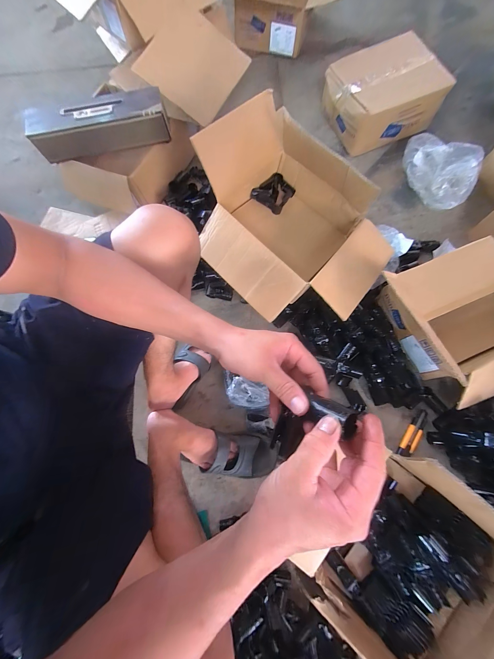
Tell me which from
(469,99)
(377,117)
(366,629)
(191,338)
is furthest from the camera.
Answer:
(469,99)

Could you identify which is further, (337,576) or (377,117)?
(377,117)

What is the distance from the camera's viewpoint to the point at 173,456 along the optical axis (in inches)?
19.94

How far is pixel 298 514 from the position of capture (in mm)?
194

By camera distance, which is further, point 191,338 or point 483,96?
point 483,96

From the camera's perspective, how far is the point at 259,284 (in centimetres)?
61.5

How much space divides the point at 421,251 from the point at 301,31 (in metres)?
1.037

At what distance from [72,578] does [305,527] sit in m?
0.321

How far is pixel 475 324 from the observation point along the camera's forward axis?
71.7 centimetres

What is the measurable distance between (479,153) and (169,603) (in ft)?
4.135

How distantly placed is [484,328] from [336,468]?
30.47 inches

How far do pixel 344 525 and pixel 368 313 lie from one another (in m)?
0.592

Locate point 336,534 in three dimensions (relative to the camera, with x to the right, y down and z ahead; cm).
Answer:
(7.1, 16.2, 18.9)

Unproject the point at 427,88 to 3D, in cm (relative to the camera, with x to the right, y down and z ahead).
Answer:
(59.3, -79.3, 78.7)

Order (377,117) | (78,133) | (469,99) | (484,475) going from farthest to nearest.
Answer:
(469,99), (377,117), (78,133), (484,475)

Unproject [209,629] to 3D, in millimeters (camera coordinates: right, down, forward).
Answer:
(-31, 253, 202)

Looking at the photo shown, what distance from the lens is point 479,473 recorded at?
60.8cm

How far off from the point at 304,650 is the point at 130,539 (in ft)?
1.636

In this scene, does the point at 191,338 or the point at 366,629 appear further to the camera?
the point at 366,629

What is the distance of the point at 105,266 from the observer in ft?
1.008

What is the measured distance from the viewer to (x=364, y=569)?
54.0 centimetres

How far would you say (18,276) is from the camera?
0.282 meters

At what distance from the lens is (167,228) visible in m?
0.365
